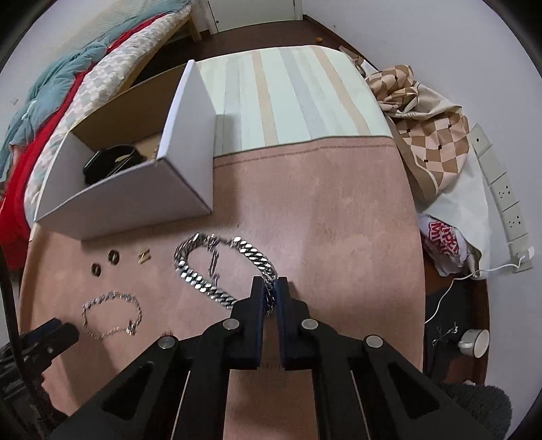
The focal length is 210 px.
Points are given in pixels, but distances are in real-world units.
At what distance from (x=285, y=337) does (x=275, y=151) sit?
0.463 feet

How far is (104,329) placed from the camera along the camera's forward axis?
0.131 metres

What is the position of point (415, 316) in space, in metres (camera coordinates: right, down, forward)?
(0.102, 0.061, 0.111)

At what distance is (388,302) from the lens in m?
0.118

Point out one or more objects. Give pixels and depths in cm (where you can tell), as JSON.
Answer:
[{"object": "heavy silver chain bracelet", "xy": [200, 281]}, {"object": "striped cloth", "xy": [288, 91], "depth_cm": 18.8}, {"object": "pink mat", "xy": [339, 220], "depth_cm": 13.9}]

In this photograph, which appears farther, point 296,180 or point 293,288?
point 296,180

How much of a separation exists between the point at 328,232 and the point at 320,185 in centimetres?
3.6

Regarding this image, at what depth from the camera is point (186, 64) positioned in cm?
12.6

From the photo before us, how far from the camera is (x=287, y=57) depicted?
0.210 metres

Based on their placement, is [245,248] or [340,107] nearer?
[245,248]

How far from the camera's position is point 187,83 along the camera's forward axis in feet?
0.360

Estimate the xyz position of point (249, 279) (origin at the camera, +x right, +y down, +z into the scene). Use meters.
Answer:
(-0.013, 0.033, 0.134)

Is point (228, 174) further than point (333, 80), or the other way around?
point (333, 80)

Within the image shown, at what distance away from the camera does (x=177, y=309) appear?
0.435 ft

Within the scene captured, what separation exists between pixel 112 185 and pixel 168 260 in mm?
72

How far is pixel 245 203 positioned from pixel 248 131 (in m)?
0.075

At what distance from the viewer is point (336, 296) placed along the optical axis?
0.406ft

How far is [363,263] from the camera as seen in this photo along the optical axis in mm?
128
